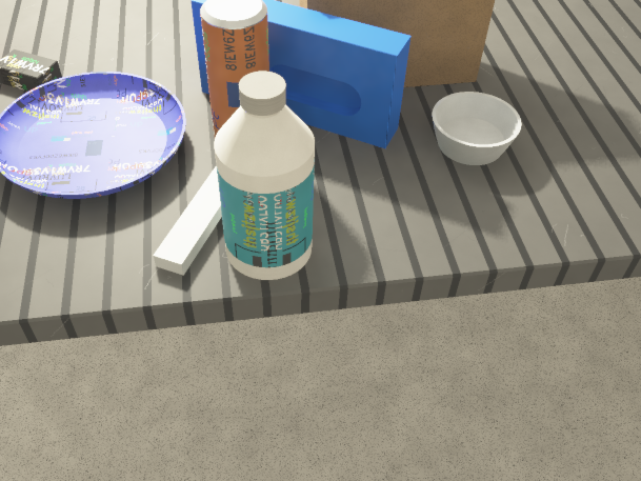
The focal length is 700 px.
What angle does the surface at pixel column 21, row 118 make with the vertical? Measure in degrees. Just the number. 51
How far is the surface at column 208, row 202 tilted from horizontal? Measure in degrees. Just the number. 0
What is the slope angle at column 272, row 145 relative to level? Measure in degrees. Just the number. 55
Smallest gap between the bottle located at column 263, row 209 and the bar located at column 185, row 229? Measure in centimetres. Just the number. 1.5
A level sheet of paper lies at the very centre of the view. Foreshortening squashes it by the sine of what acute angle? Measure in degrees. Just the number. 48
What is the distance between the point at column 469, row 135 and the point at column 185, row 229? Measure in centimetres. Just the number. 27.9
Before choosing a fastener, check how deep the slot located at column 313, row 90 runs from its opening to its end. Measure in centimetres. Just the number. 1.2
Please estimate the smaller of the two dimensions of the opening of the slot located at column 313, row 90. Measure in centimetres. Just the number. 3.6
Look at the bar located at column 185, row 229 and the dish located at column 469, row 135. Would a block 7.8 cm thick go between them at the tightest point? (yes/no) yes
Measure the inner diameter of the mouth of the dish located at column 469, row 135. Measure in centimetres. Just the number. 7.3
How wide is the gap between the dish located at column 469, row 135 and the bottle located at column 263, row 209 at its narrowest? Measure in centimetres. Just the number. 15.0
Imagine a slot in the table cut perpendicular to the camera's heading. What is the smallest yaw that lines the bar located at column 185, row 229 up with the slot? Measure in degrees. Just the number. 70
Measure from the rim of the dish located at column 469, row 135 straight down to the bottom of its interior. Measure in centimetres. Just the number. 2.2
